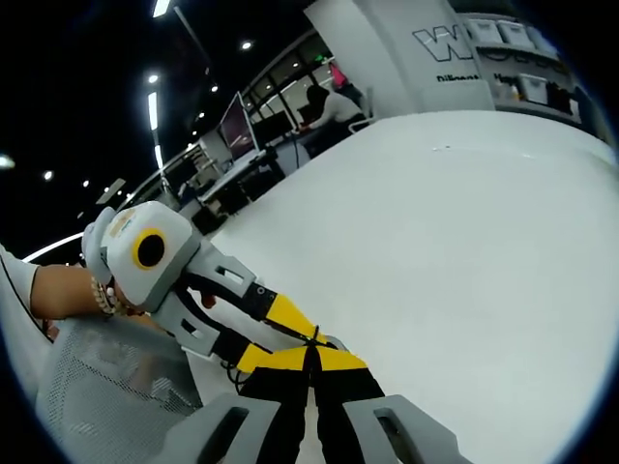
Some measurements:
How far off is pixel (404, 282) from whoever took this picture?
16.7 cm
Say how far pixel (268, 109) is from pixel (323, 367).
468.0 cm
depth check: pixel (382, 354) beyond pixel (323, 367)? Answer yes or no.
yes
